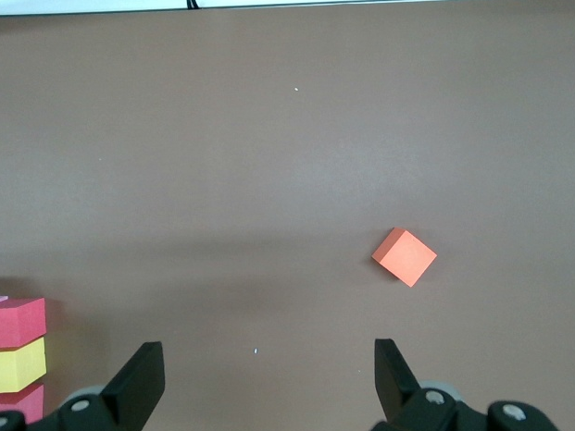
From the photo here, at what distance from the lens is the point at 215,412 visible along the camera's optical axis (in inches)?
23.42

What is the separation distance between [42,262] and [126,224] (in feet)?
0.517

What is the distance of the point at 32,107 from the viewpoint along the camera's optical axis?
588 mm

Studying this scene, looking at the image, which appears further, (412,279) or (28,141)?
(28,141)

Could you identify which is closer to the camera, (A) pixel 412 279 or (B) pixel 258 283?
(A) pixel 412 279

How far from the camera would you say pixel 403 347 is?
58.0cm

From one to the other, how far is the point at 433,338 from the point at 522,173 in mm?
303

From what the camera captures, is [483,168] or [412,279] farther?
[483,168]

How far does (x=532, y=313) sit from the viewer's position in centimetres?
57.0

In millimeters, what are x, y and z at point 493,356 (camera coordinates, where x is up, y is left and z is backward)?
(-231, -336, -575)

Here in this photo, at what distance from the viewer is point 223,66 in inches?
22.58

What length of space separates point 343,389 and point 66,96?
0.662 metres

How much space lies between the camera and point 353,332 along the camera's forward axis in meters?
0.582

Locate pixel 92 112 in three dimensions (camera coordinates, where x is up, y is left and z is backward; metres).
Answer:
(0.168, 0.318, -0.585)

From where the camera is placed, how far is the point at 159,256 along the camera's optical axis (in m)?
0.589

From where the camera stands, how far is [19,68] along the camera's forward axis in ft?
1.926

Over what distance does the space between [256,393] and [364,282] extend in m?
0.257

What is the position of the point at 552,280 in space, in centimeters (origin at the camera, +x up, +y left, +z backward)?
(-10.6, -42.8, -56.6)

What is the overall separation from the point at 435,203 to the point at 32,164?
2.169 feet

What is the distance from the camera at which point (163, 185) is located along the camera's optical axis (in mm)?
585

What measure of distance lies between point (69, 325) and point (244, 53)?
53.3cm
